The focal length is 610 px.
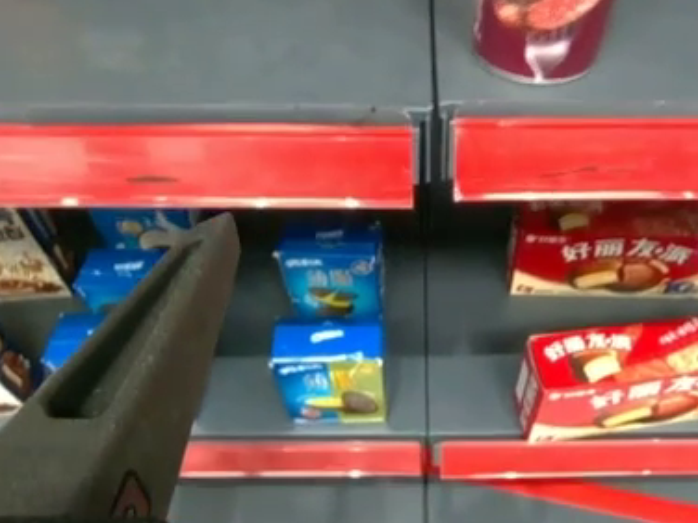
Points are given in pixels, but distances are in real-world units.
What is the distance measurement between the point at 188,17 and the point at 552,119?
0.682ft

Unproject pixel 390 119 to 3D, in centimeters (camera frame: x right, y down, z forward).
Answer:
(2.0, -6.5, 27.9)

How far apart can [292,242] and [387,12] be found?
29.4 cm

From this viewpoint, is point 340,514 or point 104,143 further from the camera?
point 340,514

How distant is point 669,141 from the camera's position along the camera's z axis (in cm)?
26.4

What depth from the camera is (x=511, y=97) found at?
277 mm

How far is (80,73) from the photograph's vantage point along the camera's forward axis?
1.056 feet

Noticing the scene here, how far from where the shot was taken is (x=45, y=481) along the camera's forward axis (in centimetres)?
7.3

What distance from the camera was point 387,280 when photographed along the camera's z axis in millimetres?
696

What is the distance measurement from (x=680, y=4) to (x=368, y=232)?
1.102ft

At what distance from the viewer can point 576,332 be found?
1.681 ft

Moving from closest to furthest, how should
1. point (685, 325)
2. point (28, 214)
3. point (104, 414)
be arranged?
point (104, 414) → point (685, 325) → point (28, 214)

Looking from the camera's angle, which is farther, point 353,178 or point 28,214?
point 28,214

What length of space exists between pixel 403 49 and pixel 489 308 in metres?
0.403

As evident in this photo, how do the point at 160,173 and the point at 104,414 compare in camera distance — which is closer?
the point at 104,414

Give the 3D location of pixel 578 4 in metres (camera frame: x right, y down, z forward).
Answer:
(0.099, -0.111, 0.250)

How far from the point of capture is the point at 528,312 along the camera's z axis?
0.647 metres

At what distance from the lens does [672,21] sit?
0.995 feet

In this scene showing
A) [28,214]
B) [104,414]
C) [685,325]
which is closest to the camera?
[104,414]

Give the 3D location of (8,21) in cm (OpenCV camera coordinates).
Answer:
(-18.5, -13.3, 36.0)

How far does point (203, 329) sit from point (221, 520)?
0.781 metres

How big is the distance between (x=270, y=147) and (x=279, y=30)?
0.265 ft

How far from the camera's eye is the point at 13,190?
0.318 m
